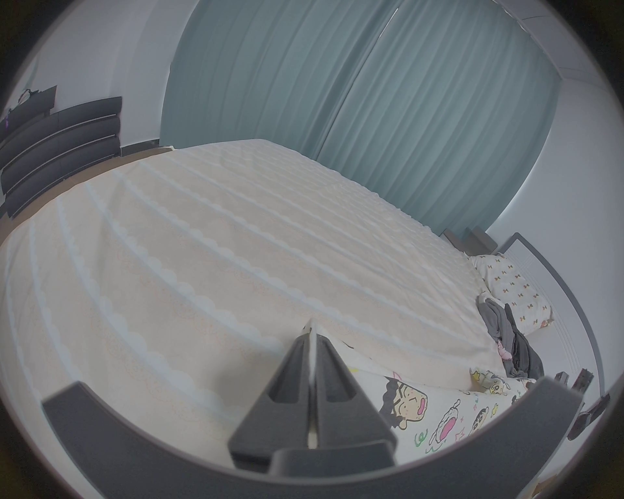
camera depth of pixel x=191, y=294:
16.2 centimeters
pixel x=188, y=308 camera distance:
15.0 centimeters
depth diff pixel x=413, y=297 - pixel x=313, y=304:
10.8 centimeters
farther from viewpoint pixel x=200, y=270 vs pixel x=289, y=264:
pixel x=289, y=264
